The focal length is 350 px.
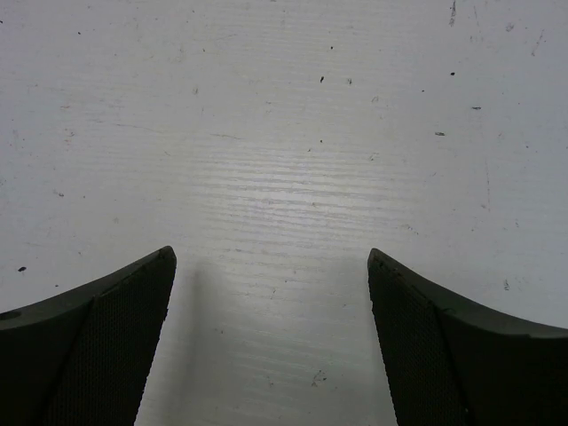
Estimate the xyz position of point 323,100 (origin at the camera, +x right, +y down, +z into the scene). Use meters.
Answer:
(0.020, -0.059, 0.175)

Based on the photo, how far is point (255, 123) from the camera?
0.581ft

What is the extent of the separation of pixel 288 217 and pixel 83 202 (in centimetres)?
10.8

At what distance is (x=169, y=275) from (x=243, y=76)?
0.361 feet

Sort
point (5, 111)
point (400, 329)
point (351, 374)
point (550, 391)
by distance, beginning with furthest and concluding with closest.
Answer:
point (5, 111)
point (351, 374)
point (400, 329)
point (550, 391)

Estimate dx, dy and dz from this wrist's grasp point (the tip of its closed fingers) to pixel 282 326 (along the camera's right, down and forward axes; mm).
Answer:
(6, 31, 3)

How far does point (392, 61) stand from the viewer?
0.175m

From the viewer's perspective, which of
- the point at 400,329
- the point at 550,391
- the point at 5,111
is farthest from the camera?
the point at 5,111

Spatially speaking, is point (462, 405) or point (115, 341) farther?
point (115, 341)

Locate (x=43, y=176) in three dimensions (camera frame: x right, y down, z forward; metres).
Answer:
(-0.130, -0.023, 0.186)

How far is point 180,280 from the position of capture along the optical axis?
164 mm

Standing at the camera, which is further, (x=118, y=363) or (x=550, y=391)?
(x=118, y=363)

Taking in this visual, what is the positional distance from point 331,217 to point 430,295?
0.073 metres

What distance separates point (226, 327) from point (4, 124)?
17.4 centimetres

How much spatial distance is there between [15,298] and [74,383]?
127mm

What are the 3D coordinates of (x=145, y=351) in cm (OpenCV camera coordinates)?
(-4.8, 4.6, 12.0)

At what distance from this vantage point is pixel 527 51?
167 mm

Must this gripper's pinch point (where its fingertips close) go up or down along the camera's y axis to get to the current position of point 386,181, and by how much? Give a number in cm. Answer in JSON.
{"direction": "up", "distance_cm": 3.4}

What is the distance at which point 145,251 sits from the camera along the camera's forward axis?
0.555 feet

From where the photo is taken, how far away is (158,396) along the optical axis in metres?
0.153

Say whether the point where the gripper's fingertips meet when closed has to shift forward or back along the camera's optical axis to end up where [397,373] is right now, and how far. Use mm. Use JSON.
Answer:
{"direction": "back", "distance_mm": 40}

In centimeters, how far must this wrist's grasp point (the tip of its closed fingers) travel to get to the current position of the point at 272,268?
1.2

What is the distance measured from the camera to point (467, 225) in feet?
0.500

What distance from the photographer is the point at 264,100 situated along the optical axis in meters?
0.179

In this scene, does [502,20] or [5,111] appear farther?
[5,111]

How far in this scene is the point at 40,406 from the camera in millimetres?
71

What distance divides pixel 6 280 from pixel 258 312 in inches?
5.20
